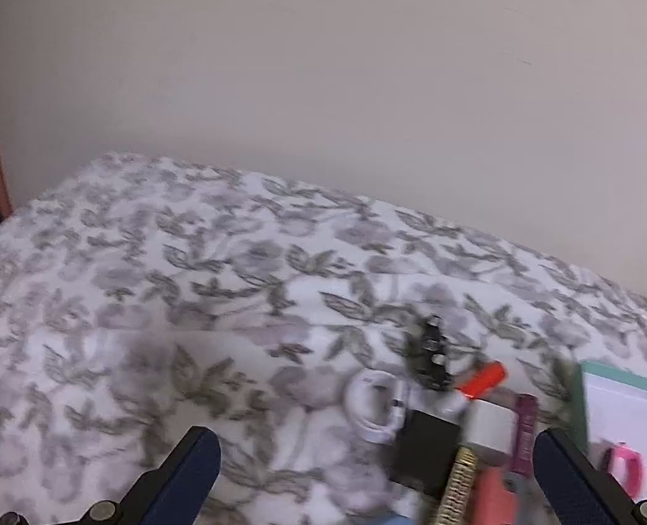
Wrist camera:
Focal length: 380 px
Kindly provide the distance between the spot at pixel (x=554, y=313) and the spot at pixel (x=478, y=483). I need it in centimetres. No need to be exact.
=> 25cm.
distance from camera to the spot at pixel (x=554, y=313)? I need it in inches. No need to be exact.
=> 15in.
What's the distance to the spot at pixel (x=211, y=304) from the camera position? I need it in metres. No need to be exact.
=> 0.37m.
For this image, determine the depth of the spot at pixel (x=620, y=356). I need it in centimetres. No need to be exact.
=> 33cm.
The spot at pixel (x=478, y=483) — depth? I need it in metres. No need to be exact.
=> 0.22m.
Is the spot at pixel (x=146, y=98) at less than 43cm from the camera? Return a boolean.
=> False
